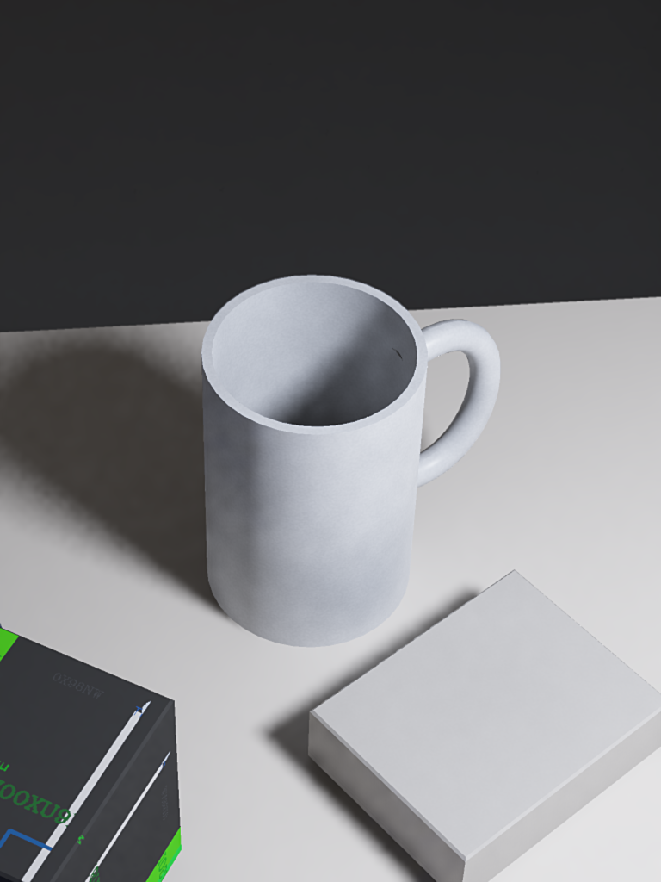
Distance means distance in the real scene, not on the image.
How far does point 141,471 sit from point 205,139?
117.0 centimetres

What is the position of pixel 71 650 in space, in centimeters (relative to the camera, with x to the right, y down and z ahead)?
(-8.1, 6.6, 66.0)

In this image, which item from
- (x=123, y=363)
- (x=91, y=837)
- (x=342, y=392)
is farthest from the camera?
(x=123, y=363)

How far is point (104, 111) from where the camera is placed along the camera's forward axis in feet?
6.137

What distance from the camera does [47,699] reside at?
0.553m

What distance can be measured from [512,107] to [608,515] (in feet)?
4.041

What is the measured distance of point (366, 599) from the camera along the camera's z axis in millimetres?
654

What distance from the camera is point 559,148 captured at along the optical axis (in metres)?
1.852

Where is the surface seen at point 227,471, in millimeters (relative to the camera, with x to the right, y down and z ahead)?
(-30, 9, 620)

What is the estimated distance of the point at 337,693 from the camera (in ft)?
2.039

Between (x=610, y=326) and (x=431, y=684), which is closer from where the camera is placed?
(x=431, y=684)

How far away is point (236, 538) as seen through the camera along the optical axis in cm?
63.8

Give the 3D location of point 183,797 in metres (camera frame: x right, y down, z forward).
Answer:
(-0.044, 0.106, 0.624)

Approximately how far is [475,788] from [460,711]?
0.027m

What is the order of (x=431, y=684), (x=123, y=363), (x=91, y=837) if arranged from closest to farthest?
(x=91, y=837) < (x=431, y=684) < (x=123, y=363)

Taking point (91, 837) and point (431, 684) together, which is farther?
point (431, 684)

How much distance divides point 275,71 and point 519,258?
32.2 cm

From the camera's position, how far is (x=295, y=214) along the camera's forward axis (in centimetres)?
178.3

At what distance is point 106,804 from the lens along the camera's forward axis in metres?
0.533

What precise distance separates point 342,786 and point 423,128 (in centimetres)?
130.0

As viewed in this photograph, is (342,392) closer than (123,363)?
Yes

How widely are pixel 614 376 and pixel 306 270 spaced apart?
100.1 cm

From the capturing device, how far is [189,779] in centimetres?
62.8
